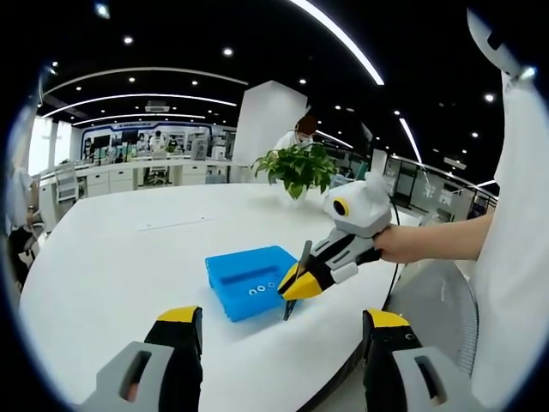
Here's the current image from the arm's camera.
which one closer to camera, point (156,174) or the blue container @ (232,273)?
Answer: the blue container @ (232,273)
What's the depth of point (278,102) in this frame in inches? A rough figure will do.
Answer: 101 inches
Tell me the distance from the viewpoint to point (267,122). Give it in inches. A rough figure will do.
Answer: 103 inches
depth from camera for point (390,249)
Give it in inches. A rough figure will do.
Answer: 8 inches
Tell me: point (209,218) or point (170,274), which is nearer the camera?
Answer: point (170,274)
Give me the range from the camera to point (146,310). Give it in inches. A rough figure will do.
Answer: 8 inches
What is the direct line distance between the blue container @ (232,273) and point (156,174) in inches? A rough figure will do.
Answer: 173 inches
